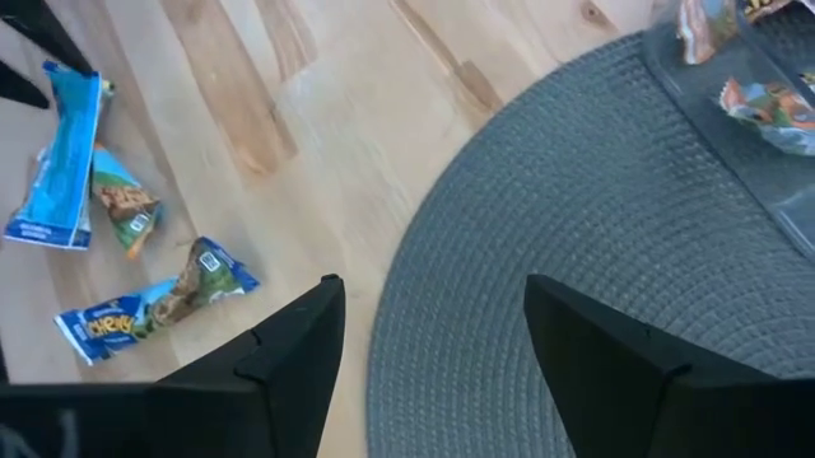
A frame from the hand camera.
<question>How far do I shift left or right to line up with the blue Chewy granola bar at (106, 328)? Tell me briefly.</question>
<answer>Estimate: 7.5 inches to the left.</answer>
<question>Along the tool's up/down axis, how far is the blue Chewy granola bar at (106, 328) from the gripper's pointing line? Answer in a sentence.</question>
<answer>Move 3.5 inches down.</answer>
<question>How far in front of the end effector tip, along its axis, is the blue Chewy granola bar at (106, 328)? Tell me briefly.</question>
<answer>4.5 inches forward.</answer>
